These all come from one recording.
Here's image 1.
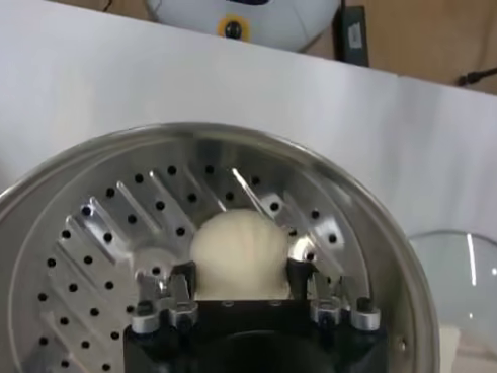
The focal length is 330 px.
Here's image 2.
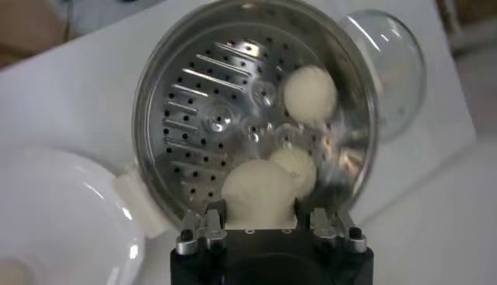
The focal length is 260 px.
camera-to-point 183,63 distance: 12.8 in
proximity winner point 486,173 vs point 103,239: point 103,239
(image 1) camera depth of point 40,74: 14.0 in
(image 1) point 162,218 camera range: 9.6 in
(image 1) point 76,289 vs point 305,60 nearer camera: point 76,289
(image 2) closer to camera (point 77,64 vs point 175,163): point 175,163
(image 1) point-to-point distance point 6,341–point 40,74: 10.7 in
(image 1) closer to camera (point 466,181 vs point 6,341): point 6,341
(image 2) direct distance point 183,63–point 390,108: 19.2 in
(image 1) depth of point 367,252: 10.2 in
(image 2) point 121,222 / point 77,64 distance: 11.1 in
